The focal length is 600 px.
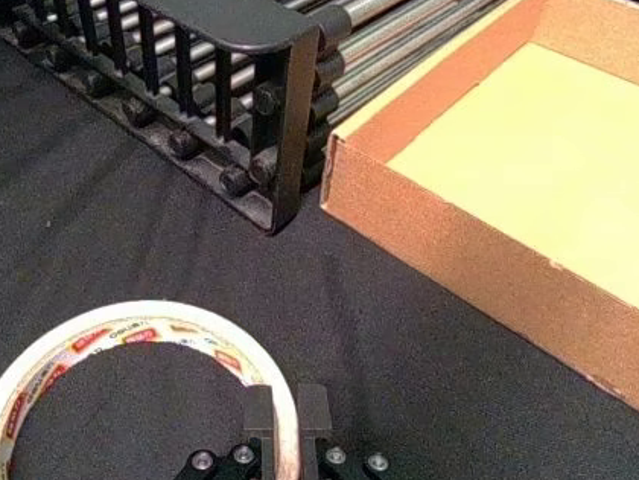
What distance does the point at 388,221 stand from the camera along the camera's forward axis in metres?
0.226

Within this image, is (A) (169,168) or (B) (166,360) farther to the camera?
(A) (169,168)

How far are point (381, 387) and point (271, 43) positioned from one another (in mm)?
112

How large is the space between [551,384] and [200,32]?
15.9cm

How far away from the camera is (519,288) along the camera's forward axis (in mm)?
204

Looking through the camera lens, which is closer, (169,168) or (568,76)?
(169,168)

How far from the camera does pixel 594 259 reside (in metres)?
0.244

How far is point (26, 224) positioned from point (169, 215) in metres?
0.056

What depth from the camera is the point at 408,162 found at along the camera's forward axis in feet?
0.900

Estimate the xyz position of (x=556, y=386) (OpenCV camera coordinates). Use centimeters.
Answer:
(7.7, 4.8, 20.5)

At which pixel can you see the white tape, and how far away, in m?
[133,319], 0.192 m

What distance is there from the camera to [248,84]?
0.960 feet

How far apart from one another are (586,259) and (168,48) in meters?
0.219

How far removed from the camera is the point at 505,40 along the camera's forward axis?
0.322m

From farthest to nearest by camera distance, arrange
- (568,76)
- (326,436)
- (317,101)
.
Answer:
(568,76) → (317,101) → (326,436)

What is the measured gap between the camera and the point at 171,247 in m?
0.228

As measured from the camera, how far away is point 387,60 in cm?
24.5

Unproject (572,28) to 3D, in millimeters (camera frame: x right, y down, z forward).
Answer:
(140, -118, 341)
